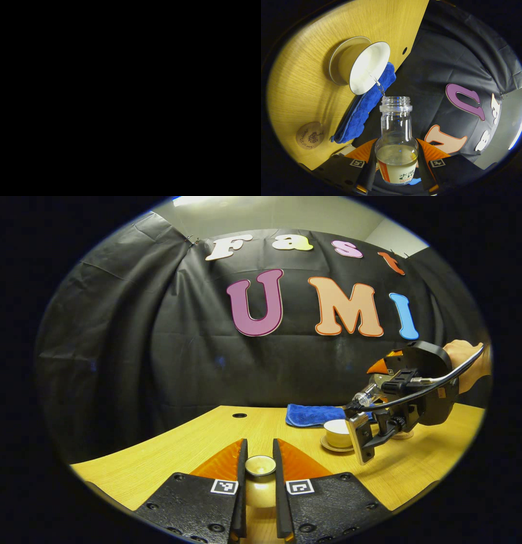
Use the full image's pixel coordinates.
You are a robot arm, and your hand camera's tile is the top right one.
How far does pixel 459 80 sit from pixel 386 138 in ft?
2.095

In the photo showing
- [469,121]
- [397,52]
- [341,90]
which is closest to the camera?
[341,90]

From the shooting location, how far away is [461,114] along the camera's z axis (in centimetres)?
43.7

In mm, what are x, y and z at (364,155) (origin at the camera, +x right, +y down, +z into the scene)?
(-34, 77, 78)

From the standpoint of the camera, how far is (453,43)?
0.401 metres

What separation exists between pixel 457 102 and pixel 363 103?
0.493m

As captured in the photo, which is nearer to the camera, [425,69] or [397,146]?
[397,146]

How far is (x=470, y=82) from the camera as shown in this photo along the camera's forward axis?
438 mm

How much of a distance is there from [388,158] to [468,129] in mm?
652

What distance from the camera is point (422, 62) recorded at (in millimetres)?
537

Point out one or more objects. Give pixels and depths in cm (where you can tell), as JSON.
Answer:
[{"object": "clear water bottle", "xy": [396, 136]}, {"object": "white teacup", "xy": [368, 69]}, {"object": "round wooden coaster", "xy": [309, 135]}, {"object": "folded blue cloth", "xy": [365, 109], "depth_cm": 29.1}]

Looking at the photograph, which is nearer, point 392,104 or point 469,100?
point 392,104

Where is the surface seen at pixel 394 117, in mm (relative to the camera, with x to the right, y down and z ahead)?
(4, 26, 99)

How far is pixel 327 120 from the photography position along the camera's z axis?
0.172 metres

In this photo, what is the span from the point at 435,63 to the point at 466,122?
0.527 meters

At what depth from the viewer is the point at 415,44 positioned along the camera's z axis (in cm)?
51.5

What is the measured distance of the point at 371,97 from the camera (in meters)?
0.295

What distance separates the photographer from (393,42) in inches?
9.67
